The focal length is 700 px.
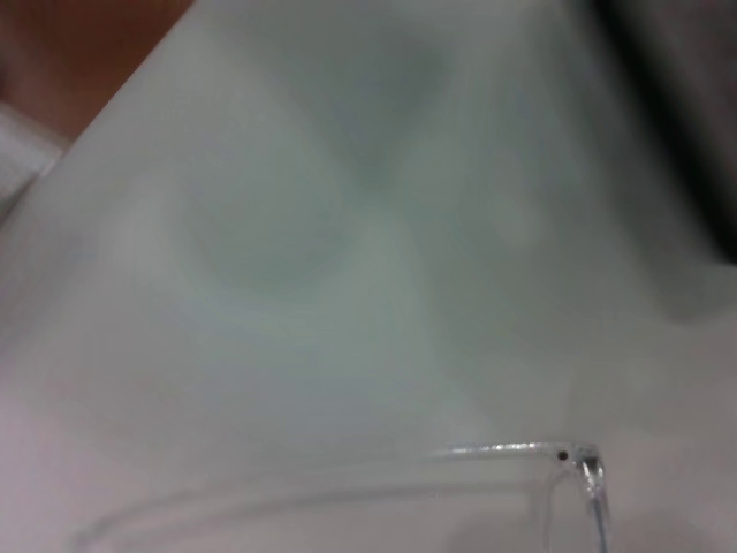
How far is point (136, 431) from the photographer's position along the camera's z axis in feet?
0.816

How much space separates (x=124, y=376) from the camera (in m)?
0.252

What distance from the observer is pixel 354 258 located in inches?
11.11

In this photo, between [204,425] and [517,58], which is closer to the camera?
[204,425]

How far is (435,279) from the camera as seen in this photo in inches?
11.35

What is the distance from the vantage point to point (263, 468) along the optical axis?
255mm

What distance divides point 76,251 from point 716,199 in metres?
0.280

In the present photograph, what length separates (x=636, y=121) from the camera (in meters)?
0.329

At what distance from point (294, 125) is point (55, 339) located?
0.123 m

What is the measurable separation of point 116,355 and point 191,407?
33 mm

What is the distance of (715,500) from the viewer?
0.290 m

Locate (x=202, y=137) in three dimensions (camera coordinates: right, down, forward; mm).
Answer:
(-69, -56, 278)

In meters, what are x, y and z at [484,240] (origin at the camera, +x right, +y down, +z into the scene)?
(0.046, -0.016, 0.297)

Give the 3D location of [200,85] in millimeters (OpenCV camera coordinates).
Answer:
(-71, -78, 283)

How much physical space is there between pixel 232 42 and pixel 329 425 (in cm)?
16.1

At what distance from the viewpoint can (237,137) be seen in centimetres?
28.2

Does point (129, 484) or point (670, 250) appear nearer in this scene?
point (129, 484)

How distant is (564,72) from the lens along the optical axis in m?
0.324

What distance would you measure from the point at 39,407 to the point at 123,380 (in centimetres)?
2.8

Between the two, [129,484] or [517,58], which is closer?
[129,484]

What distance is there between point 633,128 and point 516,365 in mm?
129
